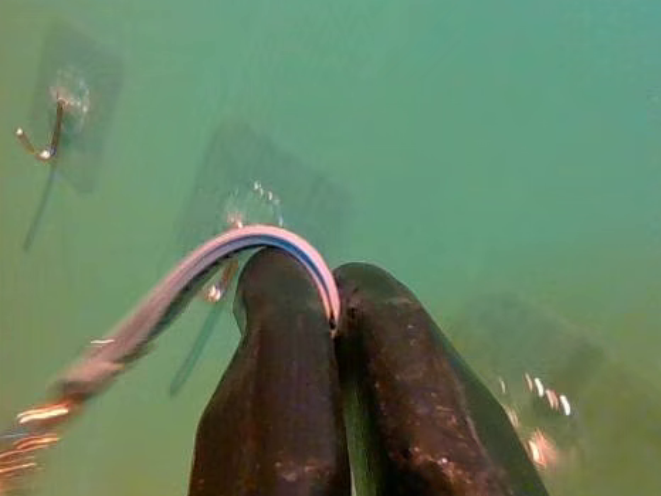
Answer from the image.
Checking: how far is the spot at x=633, y=21 from my camera right now?
(A) 4.8 inches
(B) 7.6 inches
(C) 3.0 inches
(D) 1.8 inches
=> A
Checking: how far is the spot at x=500, y=410 from my camera right now?
(A) 0.3 inches
(B) 2.7 inches
(C) 1.2 inches
(D) 0.6 inches
=> B
Checking: how far is the spot at x=309, y=374 from my camera right now?
(A) 0.7 inches
(B) 2.6 inches
(C) 1.4 inches
(D) 4.8 inches
=> B
